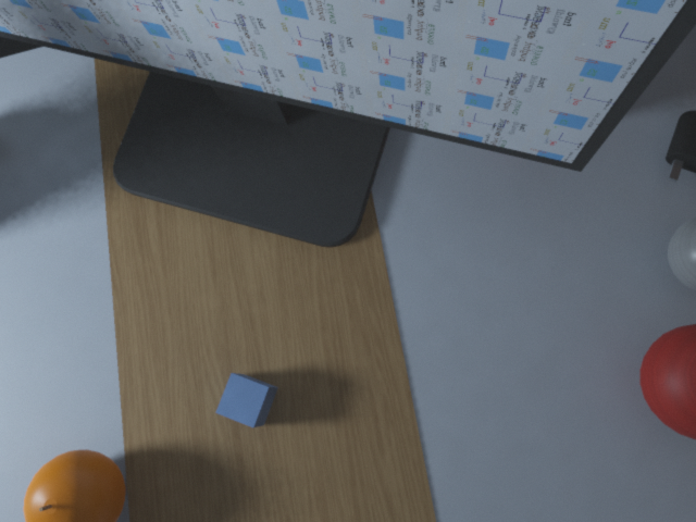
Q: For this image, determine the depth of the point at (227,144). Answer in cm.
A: 48.0
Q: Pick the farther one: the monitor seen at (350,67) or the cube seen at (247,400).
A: cube
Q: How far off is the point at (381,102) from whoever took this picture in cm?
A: 36.8
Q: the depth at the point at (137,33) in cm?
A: 37.6
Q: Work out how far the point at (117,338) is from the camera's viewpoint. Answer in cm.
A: 46.3
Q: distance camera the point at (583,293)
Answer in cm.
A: 43.3
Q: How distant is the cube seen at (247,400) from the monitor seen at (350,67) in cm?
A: 23.8
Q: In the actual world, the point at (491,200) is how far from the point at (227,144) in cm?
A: 22.2
